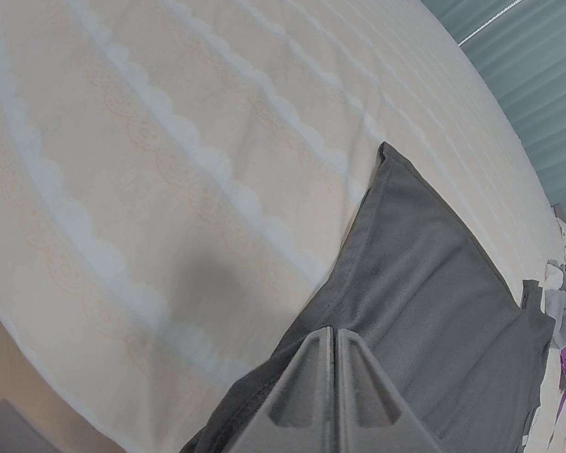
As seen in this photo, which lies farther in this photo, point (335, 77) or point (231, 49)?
point (335, 77)

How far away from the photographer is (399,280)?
167 mm

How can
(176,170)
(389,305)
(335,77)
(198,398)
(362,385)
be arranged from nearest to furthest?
(362,385), (198,398), (176,170), (389,305), (335,77)

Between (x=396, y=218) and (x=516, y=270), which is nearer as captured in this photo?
(x=396, y=218)

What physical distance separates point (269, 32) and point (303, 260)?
0.220m

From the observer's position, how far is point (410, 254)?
0.597 ft

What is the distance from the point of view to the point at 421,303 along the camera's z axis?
0.578ft

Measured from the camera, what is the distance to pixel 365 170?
193mm

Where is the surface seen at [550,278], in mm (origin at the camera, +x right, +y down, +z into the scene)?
(712, 159, 382)

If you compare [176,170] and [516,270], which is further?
[516,270]

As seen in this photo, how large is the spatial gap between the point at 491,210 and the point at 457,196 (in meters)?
0.134

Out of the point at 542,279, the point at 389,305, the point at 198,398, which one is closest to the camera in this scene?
the point at 198,398

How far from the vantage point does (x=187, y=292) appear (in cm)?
12.0

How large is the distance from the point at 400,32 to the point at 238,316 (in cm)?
58.3

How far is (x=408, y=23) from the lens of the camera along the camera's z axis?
1.432 ft

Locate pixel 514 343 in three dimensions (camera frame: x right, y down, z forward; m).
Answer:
(0.339, 0.189, 0.230)

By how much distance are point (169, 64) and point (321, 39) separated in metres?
0.183

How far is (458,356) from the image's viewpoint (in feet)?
0.586

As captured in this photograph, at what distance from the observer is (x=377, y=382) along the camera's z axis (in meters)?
0.059

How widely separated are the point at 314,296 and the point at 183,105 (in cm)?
14.7

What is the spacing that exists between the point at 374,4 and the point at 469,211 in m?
0.489

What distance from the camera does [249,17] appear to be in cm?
19.0

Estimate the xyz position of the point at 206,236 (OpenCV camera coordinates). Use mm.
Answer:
(-42, 5, 131)
